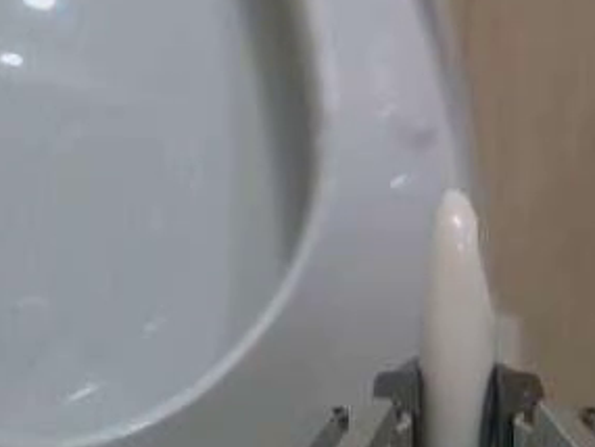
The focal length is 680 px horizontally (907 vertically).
The estimated depth of the toilet brush at (454,316) from the camera is 7.2 inches.
The estimated depth of the spot at pixel (289,364) from the camera is 10.5 inches.
The estimated depth of the spot at pixel (97,341) from the camera is 11.5 inches.
The estimated depth of the spot at pixel (495,42) from the camera is 31.9 inches.
The estimated depth of the spot at pixel (111,168) from the camera is 12.4 inches.
The estimated depth of the spot at pixel (7,287) from the camera is 11.1 inches.
The depth of the spot at pixel (161,303) is 12.1 inches.
The depth of the spot at pixel (537,234) is 28.0 inches.
